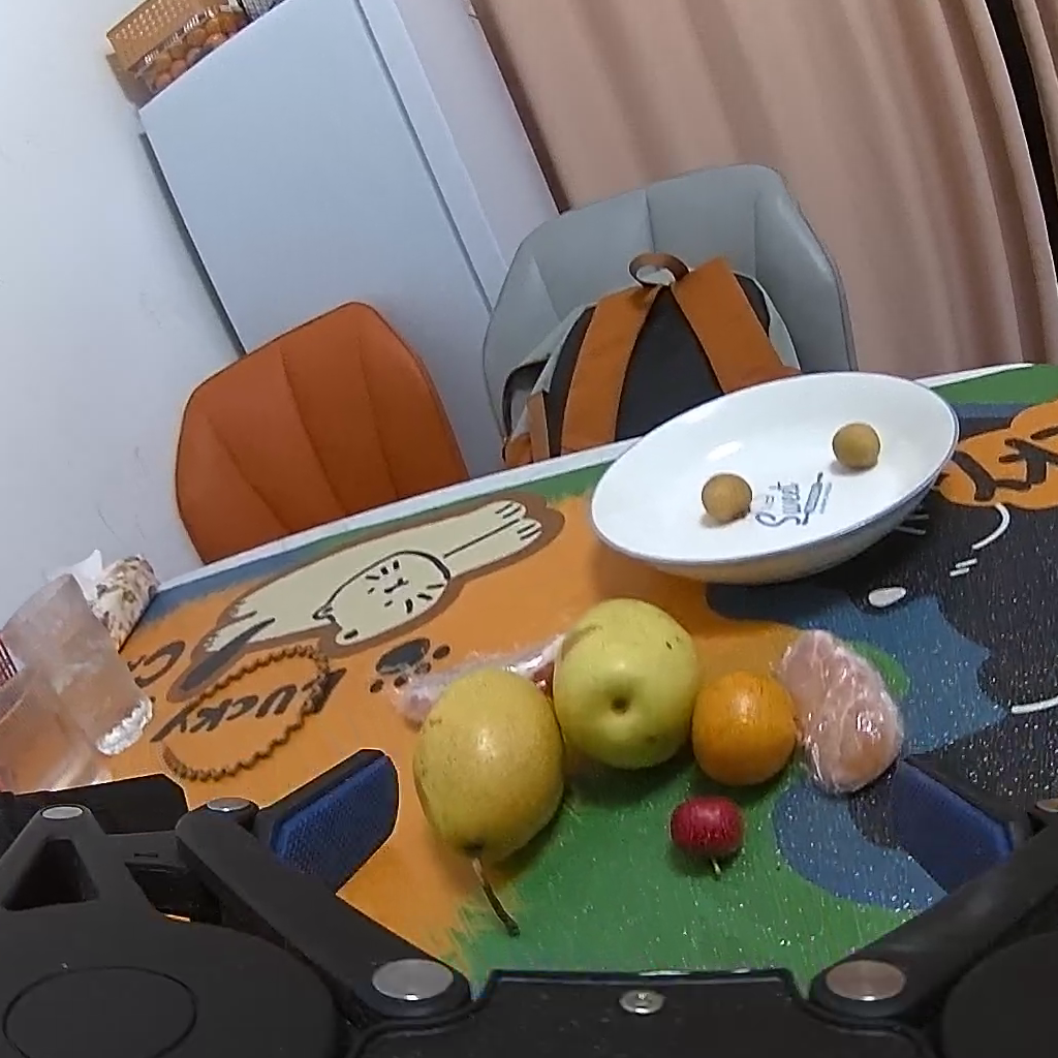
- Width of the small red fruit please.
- 1.0 inches.
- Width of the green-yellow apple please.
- 2.1 inches.
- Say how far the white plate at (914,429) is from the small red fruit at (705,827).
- 10.4 inches.
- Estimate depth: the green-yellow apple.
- 10.6 inches.
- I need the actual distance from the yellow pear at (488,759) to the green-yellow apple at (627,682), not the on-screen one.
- 2.2 inches.
